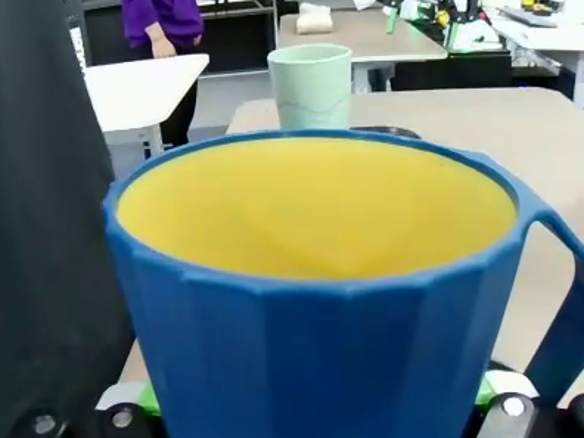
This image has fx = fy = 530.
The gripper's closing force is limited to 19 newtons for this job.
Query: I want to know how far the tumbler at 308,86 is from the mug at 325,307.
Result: about 46.8 cm
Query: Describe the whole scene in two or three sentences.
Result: A blue mug with a yellow inside fills most of the view, close to the camera between the gripper's fingers. Behind it, a pale green cup stands on a light table. Farther back there are more tables, some clutter and a person in a purple top.
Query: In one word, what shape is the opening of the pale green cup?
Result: Round
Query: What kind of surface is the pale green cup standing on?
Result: It is standing on a light beige tabletop.
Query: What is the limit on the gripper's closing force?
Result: 19 newtons
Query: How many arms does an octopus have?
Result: An octopus has eight arms.
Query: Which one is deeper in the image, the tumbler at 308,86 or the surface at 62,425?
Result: the tumbler at 308,86
